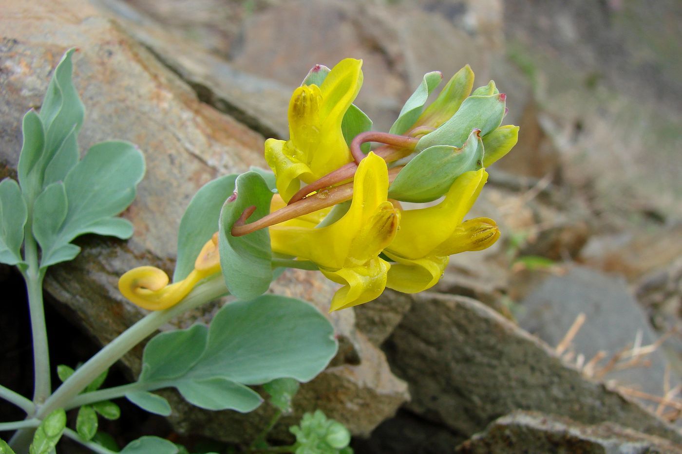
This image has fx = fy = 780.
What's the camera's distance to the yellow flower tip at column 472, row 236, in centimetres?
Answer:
I'd estimate 10.8 centimetres.
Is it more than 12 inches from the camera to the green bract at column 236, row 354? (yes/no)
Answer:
No
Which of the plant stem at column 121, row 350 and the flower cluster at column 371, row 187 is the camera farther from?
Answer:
The more distant is the plant stem.
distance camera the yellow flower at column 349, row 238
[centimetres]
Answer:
10.3 centimetres.
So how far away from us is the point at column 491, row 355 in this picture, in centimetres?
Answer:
The camera is 17.9 centimetres from the point at column 491, row 355.
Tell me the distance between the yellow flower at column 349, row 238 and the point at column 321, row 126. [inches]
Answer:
They're about 0.6 inches apart.
